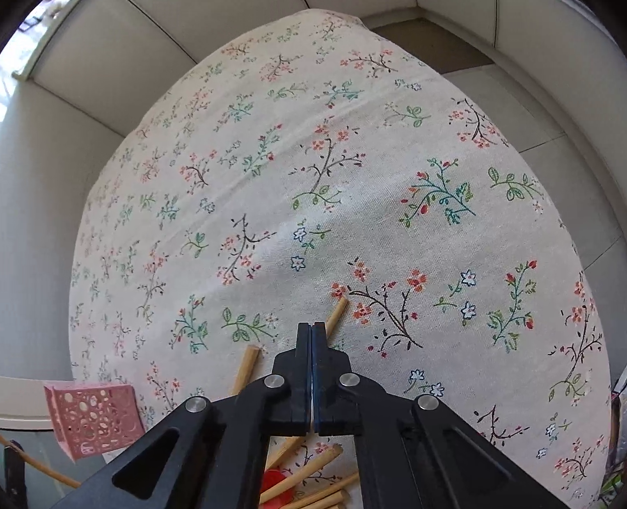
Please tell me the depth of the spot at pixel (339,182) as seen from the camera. 6.4 inches
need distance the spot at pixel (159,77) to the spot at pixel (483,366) 39.2 inches
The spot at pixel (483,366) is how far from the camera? 4.1 inches
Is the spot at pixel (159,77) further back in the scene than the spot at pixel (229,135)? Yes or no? Yes
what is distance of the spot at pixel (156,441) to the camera 1.8 inches
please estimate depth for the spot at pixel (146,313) 8.1 inches
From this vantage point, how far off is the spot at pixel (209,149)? 9.0 inches
